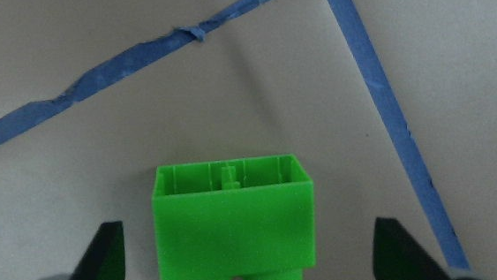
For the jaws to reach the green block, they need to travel 4mm to the left, 6mm up and 2mm back.
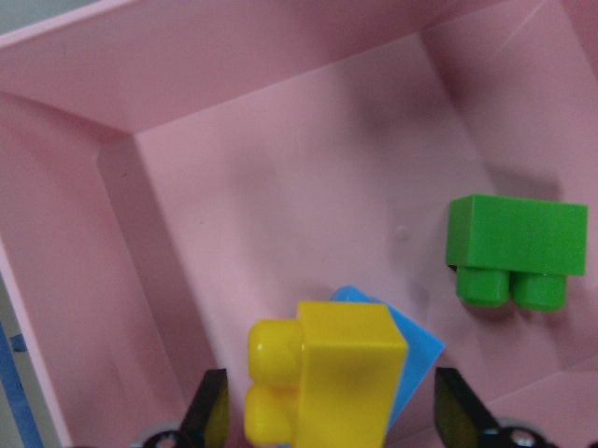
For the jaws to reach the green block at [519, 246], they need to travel 101mm to the right, 39mm up and 71mm forward.
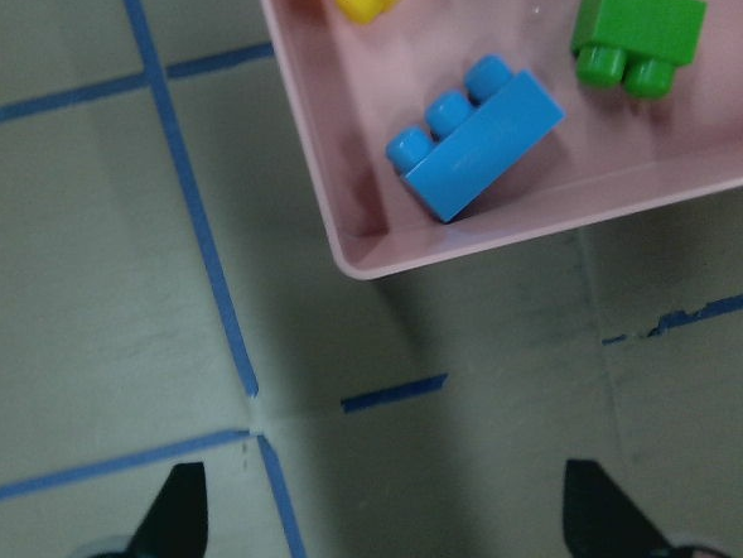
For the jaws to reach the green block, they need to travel 156mm to the right, 167mm up and 198mm forward.
